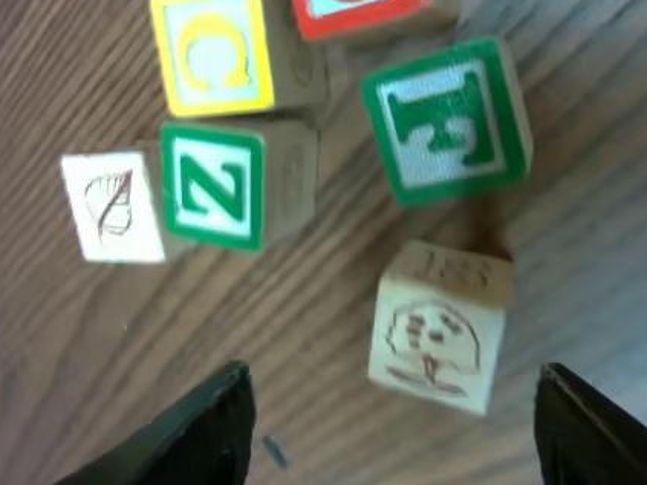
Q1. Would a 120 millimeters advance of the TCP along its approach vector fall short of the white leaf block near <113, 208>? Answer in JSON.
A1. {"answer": false}

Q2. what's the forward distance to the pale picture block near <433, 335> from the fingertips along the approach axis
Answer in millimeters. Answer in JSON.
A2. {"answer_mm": 22}

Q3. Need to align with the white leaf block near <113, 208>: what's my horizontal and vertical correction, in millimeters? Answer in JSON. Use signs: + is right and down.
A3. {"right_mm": -77, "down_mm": -14}

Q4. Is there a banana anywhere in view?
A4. No, there isn't one.

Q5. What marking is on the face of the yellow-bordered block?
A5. A yellow letter C

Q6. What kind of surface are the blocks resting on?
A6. They are resting on a brown surface with a wood grain.

